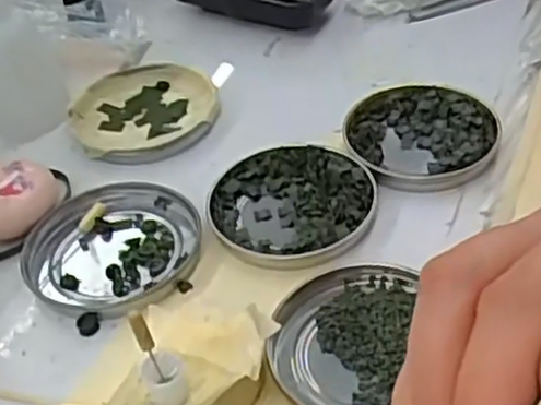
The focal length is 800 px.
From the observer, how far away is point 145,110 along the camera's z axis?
462 mm

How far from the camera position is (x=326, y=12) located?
1.657 feet

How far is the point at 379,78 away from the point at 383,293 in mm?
171

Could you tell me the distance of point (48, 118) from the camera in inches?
18.08

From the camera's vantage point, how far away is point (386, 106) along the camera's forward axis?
43.1 cm

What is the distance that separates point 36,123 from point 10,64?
3.5 centimetres

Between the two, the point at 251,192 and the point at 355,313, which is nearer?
the point at 355,313

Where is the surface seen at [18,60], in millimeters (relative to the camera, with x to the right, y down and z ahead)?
(-134, -76, 442)

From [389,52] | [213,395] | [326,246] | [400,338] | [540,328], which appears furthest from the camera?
[389,52]

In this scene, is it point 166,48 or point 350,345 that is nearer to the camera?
point 350,345

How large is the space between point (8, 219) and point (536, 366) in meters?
0.292

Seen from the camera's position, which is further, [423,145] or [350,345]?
[423,145]

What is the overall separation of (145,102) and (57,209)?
0.101 m

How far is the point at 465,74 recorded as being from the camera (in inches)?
18.08

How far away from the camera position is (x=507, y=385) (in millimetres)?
153

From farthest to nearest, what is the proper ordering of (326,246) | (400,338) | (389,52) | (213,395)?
(389,52) → (326,246) → (400,338) → (213,395)

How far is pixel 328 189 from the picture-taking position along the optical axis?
0.384 meters

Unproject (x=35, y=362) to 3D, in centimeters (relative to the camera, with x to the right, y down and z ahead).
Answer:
(-9.7, 6.7, 33.6)

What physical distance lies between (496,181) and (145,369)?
0.199 meters

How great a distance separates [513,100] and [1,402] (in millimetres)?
296

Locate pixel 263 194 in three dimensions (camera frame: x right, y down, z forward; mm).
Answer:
(-3, -4, 395)

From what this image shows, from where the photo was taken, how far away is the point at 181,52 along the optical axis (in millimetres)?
523

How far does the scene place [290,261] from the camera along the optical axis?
1.157 ft
